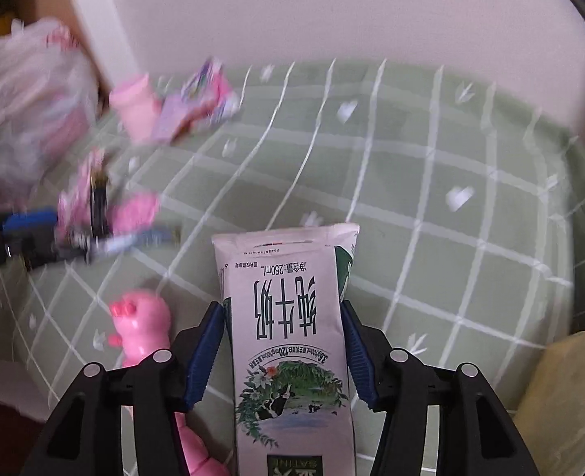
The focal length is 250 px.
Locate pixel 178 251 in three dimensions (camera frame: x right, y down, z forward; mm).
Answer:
(-75, 9, 156)

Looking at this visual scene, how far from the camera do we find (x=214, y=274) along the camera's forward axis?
0.15m

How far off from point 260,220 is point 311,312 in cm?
8.6

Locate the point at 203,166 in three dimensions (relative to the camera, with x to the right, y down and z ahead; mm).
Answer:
(-73, -60, 194)

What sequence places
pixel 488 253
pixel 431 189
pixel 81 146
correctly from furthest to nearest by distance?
pixel 81 146, pixel 431 189, pixel 488 253

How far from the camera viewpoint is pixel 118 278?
0.15 m

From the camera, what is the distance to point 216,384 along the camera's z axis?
0.12m

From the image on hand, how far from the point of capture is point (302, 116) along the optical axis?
19.9 centimetres

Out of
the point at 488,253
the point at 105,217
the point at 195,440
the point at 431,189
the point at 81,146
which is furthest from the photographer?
the point at 81,146

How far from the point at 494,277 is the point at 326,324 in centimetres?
11.5

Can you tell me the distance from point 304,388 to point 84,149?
1.180ft

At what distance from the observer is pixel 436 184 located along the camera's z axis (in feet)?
0.47

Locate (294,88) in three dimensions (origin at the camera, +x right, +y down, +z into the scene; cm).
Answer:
(0.3, -14.1, 20.8)

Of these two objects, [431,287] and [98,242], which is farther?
[98,242]

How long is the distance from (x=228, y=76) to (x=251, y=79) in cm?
3.7

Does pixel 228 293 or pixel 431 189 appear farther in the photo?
pixel 431 189

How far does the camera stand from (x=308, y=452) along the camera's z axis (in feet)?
0.21

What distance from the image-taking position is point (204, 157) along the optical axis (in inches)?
7.85

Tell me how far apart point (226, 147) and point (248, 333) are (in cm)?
16.5

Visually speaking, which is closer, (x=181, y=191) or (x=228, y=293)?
(x=228, y=293)

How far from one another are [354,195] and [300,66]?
0.492ft

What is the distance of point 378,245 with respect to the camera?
150 mm

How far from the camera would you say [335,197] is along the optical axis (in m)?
0.17
